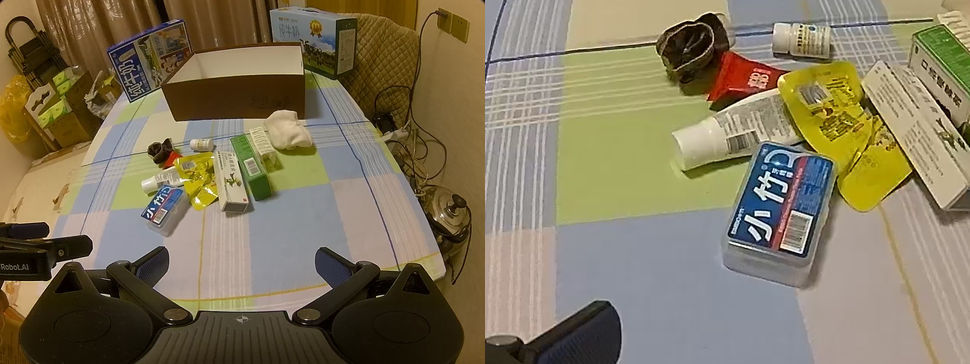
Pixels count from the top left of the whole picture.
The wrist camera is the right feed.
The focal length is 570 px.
- the white tube at (730, 134) physical width: 4 cm.
- measured distance the white long carton at (927, 136) to the white tube at (730, 134): 14 cm.
- distance the red packet at (745, 76) to the small white bottle at (802, 40): 6 cm.
